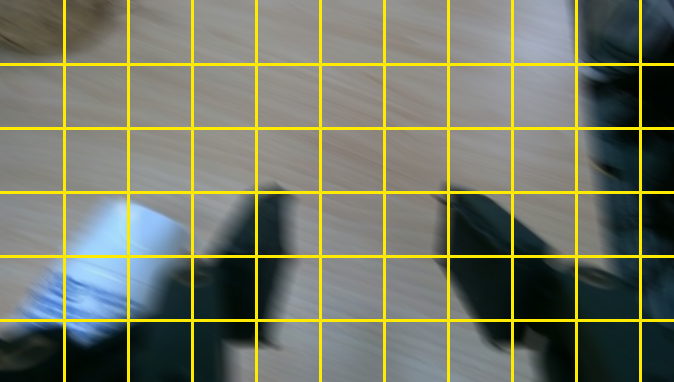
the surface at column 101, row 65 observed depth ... 225 millimetres.
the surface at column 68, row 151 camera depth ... 185 millimetres.
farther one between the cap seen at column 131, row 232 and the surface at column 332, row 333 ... The surface at column 332, row 333.
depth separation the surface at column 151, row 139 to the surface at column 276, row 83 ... 35 millimetres.
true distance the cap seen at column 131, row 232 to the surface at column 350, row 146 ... 123 millimetres.
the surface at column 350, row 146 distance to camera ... 205 millimetres.
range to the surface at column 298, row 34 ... 264 millimetres.
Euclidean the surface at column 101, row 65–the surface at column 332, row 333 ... 223 millimetres.
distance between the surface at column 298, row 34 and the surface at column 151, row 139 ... 137 millimetres.
